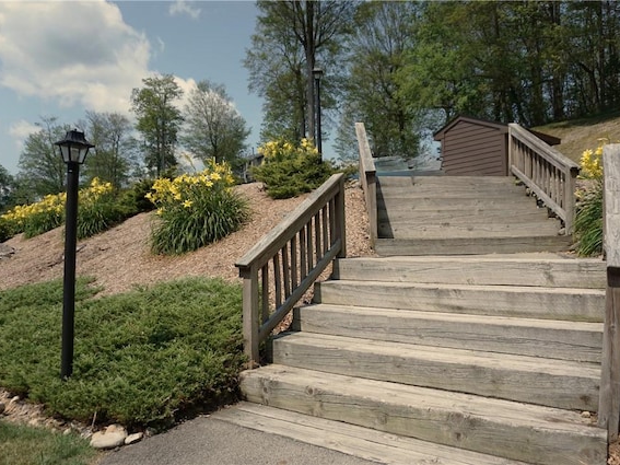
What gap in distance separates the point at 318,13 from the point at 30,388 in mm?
23324

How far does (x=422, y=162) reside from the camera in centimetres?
1872

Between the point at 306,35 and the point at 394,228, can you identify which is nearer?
the point at 394,228

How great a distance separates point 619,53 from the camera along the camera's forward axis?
20743mm

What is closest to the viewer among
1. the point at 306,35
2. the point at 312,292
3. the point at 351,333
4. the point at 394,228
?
the point at 351,333

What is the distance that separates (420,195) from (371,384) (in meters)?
3.43

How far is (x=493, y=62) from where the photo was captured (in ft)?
75.1

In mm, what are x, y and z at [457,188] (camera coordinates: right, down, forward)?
(2026, -599, 5850)

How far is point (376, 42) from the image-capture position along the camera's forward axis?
29.2 m

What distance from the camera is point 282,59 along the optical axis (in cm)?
2501

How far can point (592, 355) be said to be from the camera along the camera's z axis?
2.46 meters

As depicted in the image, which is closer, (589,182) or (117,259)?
(589,182)

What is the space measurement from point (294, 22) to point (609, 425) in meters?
24.0

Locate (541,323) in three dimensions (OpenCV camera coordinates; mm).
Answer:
(1487, 582, 2716)

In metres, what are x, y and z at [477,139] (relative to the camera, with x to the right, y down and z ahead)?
(4.87, -2.70, 12.39)

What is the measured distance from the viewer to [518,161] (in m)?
6.15

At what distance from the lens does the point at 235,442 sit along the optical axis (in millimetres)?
2545

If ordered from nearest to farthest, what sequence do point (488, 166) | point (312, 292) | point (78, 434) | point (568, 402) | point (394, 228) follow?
1. point (568, 402)
2. point (78, 434)
3. point (312, 292)
4. point (394, 228)
5. point (488, 166)

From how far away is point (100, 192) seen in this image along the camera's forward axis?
10467 millimetres

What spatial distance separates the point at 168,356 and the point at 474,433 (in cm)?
215

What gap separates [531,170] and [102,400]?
5.63 m

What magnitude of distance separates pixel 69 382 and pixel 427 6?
29.7 metres

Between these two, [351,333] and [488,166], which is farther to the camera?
[488,166]
